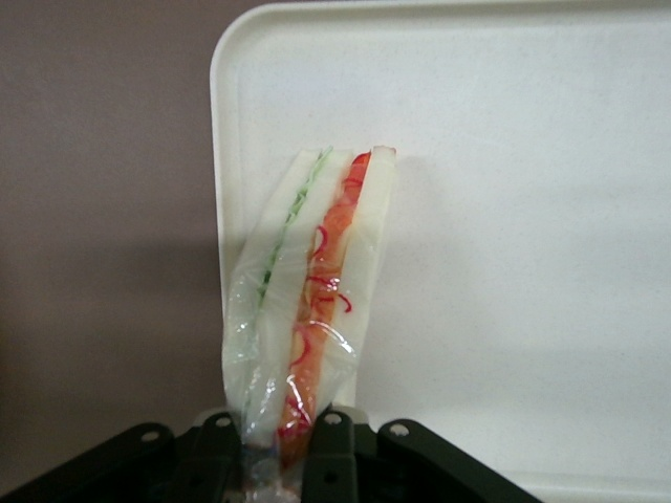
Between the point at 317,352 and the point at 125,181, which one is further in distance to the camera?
the point at 125,181

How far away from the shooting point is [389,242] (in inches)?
8.50

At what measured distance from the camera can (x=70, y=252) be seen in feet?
0.774

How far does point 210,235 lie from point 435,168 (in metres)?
0.127

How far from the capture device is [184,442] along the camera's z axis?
0.113 meters

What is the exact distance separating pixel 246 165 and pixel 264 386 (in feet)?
0.434

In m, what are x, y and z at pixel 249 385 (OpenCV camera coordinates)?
(-0.026, 0.038, 0.120)

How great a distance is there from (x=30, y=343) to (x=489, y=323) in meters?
0.274

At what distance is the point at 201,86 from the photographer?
0.696 feet

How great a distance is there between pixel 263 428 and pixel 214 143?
151 mm

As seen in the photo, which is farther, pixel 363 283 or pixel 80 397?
pixel 80 397

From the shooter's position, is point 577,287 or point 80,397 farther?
point 80,397

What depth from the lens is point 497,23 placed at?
19.3cm

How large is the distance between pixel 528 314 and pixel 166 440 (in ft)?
0.603

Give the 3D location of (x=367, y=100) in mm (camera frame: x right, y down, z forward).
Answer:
(15, -79, 204)

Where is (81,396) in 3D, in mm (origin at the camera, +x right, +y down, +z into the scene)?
(-161, 88, 253)

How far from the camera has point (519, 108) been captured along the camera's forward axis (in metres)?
0.198

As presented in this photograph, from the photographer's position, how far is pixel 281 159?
0.213 meters

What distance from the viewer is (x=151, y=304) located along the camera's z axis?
0.238 meters

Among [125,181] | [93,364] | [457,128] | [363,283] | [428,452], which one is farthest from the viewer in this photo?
[93,364]

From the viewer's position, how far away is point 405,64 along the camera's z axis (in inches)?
7.85

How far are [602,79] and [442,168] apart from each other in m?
0.084

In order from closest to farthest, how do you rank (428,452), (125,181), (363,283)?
(428,452)
(363,283)
(125,181)
